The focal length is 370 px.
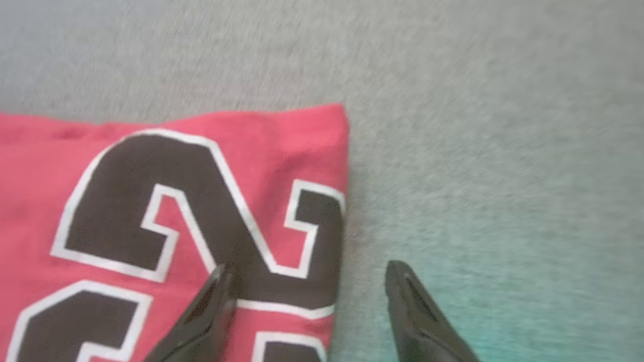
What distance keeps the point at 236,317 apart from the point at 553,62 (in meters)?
0.14

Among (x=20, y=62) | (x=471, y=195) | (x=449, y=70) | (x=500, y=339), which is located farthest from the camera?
(x=20, y=62)

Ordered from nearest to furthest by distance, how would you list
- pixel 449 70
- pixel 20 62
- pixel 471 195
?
pixel 471 195 → pixel 449 70 → pixel 20 62

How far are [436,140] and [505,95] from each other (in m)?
0.03

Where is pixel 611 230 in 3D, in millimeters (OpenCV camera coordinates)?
(83, 14, 106)

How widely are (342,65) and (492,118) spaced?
2.37 inches

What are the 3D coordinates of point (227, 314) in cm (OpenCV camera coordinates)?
(-2.3, 3.3, 8.6)

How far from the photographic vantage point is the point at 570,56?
0.463 ft

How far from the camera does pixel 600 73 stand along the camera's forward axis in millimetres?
136

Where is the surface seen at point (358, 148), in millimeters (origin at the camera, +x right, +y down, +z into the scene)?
(12, -11, 132)

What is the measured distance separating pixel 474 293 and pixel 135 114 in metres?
0.15

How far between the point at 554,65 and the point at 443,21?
0.150 feet

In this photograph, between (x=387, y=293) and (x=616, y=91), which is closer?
(x=387, y=293)

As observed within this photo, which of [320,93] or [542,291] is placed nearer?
[542,291]

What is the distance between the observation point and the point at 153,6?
0.20 m

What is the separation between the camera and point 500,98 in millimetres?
135

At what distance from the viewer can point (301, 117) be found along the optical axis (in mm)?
125

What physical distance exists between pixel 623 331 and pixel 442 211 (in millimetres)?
56

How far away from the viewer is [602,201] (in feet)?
0.36

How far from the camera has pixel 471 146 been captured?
12.6cm

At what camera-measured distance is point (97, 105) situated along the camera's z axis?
0.17 metres

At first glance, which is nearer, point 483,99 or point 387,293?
point 387,293

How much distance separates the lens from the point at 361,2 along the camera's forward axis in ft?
0.57
